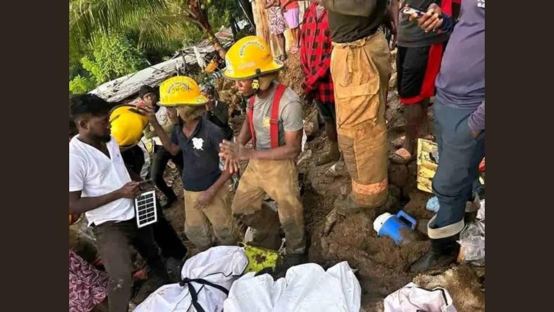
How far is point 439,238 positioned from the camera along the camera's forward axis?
269 centimetres

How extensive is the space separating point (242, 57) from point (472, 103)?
149cm

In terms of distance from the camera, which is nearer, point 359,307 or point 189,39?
point 359,307

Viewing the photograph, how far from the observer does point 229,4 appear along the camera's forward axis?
11.2 metres

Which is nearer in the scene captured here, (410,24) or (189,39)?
(410,24)

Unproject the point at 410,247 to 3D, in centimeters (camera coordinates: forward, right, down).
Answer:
(301, 97, 67)

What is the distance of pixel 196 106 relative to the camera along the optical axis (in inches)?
125

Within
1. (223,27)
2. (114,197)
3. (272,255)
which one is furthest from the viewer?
(223,27)

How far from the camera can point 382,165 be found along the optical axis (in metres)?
3.01

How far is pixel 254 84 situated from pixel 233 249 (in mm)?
1237

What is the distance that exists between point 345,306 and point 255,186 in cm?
112

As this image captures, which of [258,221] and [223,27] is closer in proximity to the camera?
[258,221]

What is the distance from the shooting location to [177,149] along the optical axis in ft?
11.2

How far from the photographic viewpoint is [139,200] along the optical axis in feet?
9.94

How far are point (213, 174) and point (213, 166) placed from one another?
76 millimetres

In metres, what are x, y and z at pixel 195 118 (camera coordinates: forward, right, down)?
(3.21, -0.63, -0.29)

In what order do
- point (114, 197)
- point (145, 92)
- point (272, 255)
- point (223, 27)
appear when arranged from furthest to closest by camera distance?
point (223, 27) → point (145, 92) → point (272, 255) → point (114, 197)

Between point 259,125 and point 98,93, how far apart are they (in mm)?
10594

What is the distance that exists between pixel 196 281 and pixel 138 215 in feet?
2.10

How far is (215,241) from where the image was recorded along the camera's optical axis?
3.62m

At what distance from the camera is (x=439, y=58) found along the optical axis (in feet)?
10.2

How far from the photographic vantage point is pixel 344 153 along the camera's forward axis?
3.03m

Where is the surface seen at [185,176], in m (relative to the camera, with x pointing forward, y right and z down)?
(3.35, -0.74, 0.16)
